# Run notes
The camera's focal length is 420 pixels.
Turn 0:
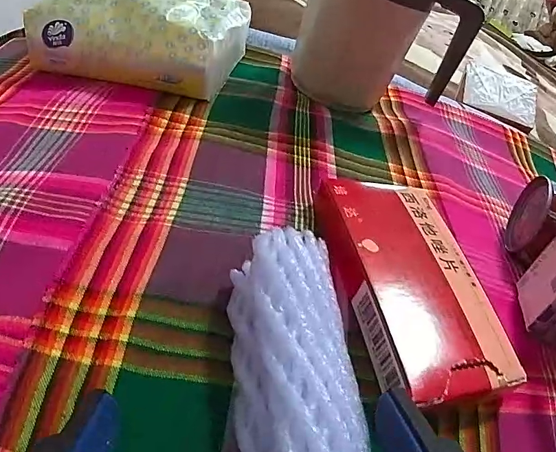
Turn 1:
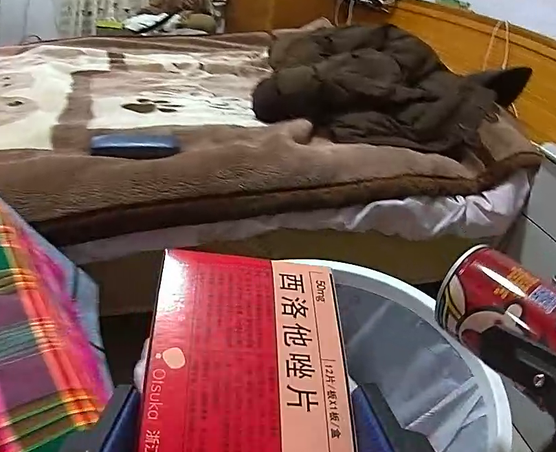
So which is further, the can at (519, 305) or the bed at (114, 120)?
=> the bed
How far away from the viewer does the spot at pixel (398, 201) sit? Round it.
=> about 71 cm
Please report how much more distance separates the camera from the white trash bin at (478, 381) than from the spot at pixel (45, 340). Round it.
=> about 4 cm
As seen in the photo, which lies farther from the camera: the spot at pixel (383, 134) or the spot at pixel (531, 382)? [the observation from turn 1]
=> the spot at pixel (383, 134)
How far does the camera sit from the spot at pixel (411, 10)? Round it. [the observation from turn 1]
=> about 158 cm
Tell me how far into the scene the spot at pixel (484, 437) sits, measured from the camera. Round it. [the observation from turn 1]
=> about 24 cm
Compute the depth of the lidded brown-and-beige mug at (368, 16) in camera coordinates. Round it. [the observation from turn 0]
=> about 25 cm
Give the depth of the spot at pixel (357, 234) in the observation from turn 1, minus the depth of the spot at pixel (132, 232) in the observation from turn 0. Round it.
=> 54 cm
